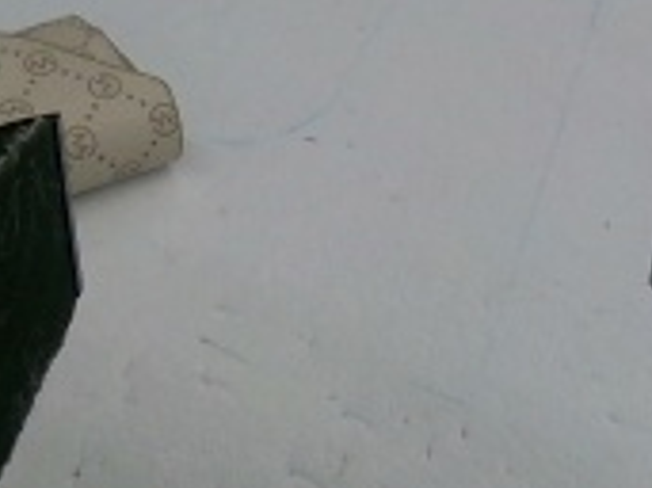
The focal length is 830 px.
1. If you measured from the camera, would the spot at pixel (554, 158) or the spot at pixel (356, 474) be closer?
The spot at pixel (356, 474)
2. When you look at this picture and think about how far things are from the camera, which would you say is nearer, the spot at pixel (268, 192) or the spot at pixel (341, 85)?
The spot at pixel (268, 192)
3. distance camera the spot at pixel (219, 120)
25.8cm
